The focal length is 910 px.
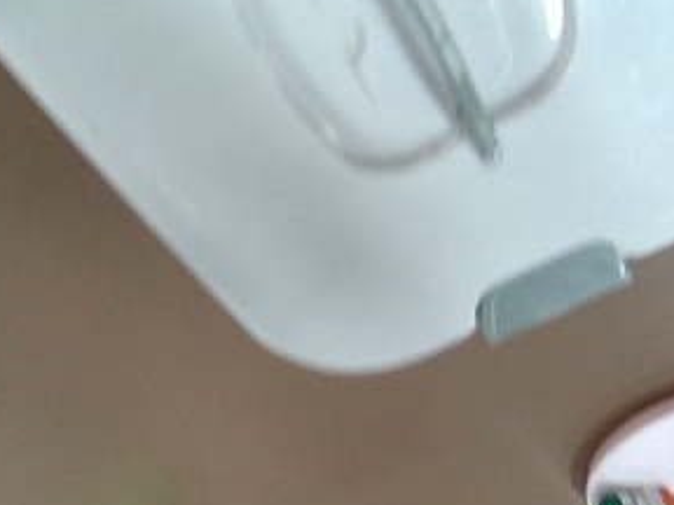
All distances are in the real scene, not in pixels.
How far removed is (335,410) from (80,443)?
0.611 ft

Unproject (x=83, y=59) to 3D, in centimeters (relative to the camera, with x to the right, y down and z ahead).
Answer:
(-8.1, -6.2, 28.8)

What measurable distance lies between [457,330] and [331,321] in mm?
58

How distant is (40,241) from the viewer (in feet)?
1.68

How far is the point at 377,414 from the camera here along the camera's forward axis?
0.67 m

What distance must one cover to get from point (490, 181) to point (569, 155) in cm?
3.0

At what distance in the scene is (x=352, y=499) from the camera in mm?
734

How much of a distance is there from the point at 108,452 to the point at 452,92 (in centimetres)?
43.1

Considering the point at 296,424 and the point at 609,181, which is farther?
the point at 296,424

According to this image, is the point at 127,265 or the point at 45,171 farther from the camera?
the point at 127,265

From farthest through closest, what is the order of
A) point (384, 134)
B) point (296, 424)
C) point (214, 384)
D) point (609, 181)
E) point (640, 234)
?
point (296, 424)
point (214, 384)
point (640, 234)
point (609, 181)
point (384, 134)

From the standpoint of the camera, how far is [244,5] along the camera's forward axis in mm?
288

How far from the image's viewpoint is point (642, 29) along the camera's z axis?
1.053ft

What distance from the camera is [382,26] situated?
0.30m

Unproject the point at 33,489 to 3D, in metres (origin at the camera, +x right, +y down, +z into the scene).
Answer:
(-0.230, 0.180, 0.656)

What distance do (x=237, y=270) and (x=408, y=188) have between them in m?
0.07

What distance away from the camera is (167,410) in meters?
0.62

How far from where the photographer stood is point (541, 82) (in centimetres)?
32.6

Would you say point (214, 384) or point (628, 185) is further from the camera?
point (214, 384)

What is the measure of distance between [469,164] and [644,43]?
0.07 metres

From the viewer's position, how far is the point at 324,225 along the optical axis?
349 millimetres

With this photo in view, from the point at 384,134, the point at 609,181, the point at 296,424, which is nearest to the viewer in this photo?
the point at 384,134

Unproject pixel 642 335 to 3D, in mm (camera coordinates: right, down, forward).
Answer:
(214, 60, 663)
